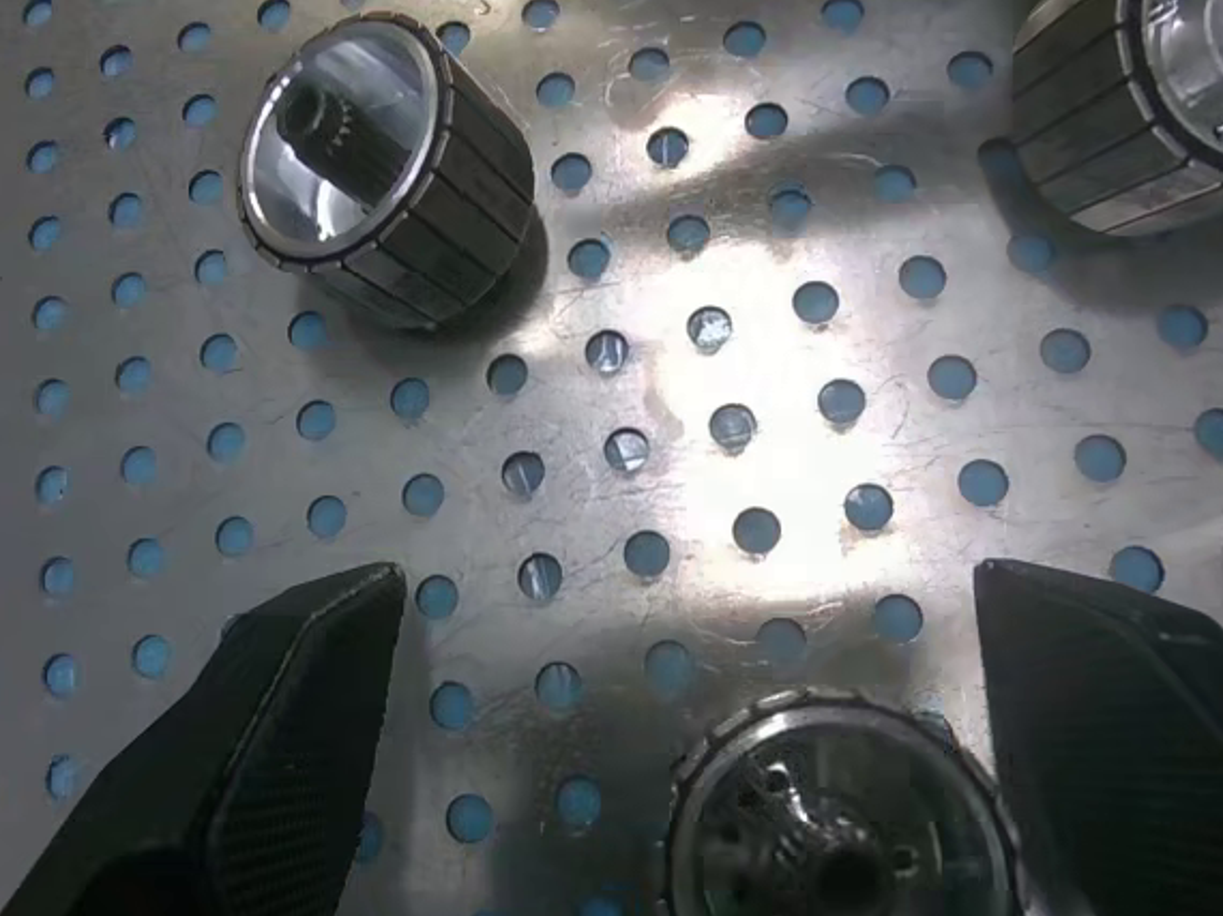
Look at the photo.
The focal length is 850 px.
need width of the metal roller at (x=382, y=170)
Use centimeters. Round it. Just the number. 4
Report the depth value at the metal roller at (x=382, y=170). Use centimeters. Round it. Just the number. 10
